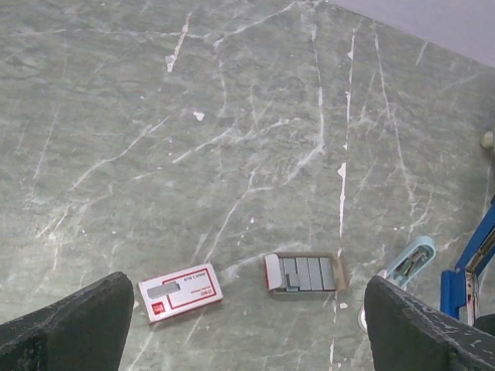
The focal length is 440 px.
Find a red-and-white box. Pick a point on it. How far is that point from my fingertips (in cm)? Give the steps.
Where the fingertips would meet: at (246, 284), depth: about 14.9 cm
Red-and-white box: at (181, 291), depth: about 38.8 cm
Forward = object depth - fingertip depth = 38.8 - 14.9 = 23.9 cm
Right of the fingertips: about -6.8 cm
Down from the fingertips: about 3.4 cm
Distance = sqrt(forward^2 + right^2 + down^2) = sqrt(23.9^2 + (-6.8)^2 + 3.4^2) = 25.1 cm
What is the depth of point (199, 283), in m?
0.40
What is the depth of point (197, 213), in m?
0.44
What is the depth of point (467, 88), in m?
0.65
